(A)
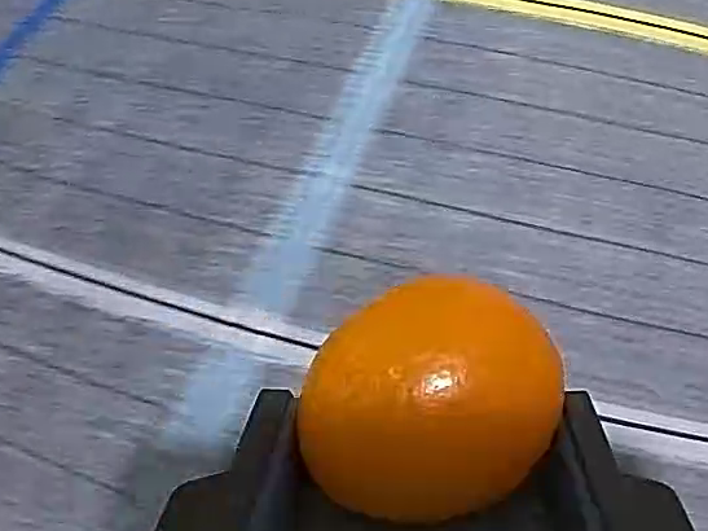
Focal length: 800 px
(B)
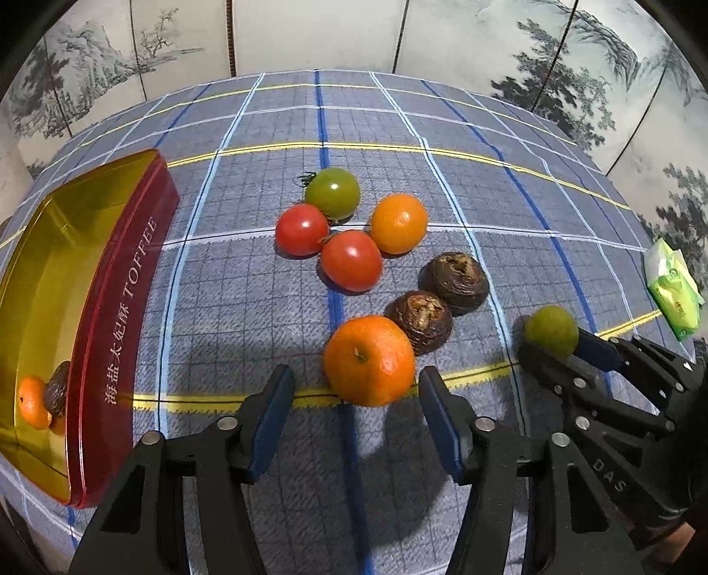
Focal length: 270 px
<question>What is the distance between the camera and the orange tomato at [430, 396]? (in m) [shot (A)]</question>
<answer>approx. 0.099 metres</answer>
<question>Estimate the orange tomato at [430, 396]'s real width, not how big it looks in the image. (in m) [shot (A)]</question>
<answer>approx. 0.038 metres</answer>
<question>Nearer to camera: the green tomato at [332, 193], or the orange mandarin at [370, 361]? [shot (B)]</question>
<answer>the orange mandarin</answer>
